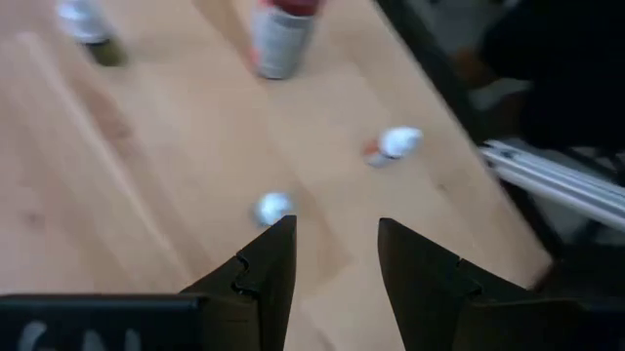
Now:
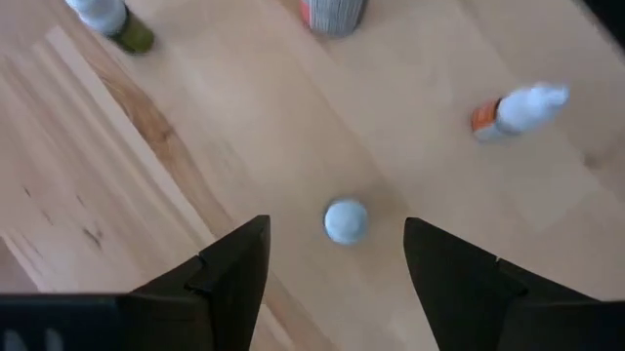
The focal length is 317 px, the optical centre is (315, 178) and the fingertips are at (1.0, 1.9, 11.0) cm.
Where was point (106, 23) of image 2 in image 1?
[98, 38]
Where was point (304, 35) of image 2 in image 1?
[250, 75]
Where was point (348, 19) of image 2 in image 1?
[286, 68]
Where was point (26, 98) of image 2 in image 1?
out of view
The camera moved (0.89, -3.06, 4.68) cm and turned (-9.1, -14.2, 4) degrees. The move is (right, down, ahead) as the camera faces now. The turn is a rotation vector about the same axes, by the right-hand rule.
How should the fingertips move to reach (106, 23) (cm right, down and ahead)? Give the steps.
Same point in image 1: (98, 38)
Lens distortion: small
With the camera's turn undone = (98, 38) rotated by (9.1, 14.2, -4) degrees = (177, 9)
Parallax in x = 177 - 106 = 71 px
Pixels from centre = 177 - 315 = -138 px
Depth = (focal length × move right - pixels from centre × move ahead) / parallax = (317 × 0.89 - (-138) × 4.68) / 71 = (282.13 - (-645.84)) / 71 = 927.97 / 71 = 13.1 cm
Right of the camera = (x - centre x) × depth / focal length = (106 - 315) × 13.1 / 317 = -8.6 cm
Down from the camera = (y - centre y) × depth / focal length = (23 - 178) × 13.1 / 317 = -6.4 cm
Offset = (right, down, depth) - fingertips = (-8.6, -6.4, 13.1) - (1.0, 1.9, 11.0) = (-9.6, -8.3, 2.1) cm
Would closing now pinch that exact spot? no
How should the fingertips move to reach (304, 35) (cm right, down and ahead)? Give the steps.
Same point in image 1: (250, 75)
Lens distortion: small
With the camera's turn undone = (250, 75) rotated by (9.1, 14.2, -4) degrees = (319, 21)
Parallax in x = 319 - 304 = 15 px
Pixels from centre = 319 - 315 = 4 px
Depth = (focal length × move right - pixels from centre × move ahead) / parallax = (317 × 0.89 - 4 × 4.68) / 15 = (282.13 - 18.72) / 15 = 263.41 / 15 = 17.6 cm
Right of the camera = (x - centre x) × depth / focal length = (304 - 315) × 17.6 / 317 = -0.6 cm
Down from the camera = (y - centre y) × depth / focal length = (35 - 178) × 17.6 / 317 = -7.9 cm
Offset = (right, down, depth) - fingertips = (-0.6, -7.9, 17.6) - (1.0, 1.9, 11.0) = (-1.6, -9.8, 6.6) cm
Would closing now pinch that exact spot? no
